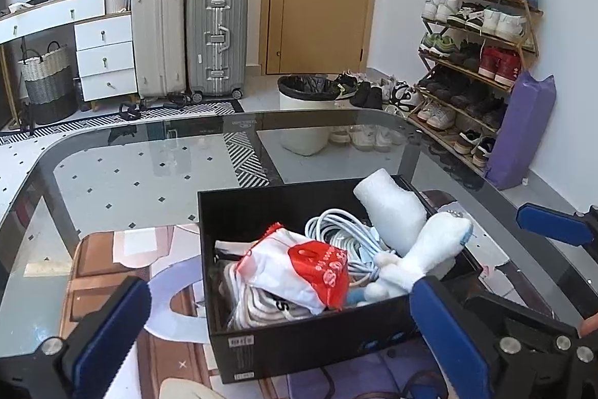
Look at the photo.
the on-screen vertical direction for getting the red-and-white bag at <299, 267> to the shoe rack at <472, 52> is up
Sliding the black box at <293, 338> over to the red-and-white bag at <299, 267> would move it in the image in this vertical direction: up.
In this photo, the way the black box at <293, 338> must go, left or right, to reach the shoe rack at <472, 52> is right.
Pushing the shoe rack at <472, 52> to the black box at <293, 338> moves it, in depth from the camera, closer
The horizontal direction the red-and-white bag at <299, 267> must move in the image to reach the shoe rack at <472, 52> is right.
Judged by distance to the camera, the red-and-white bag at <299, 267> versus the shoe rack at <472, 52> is closer.
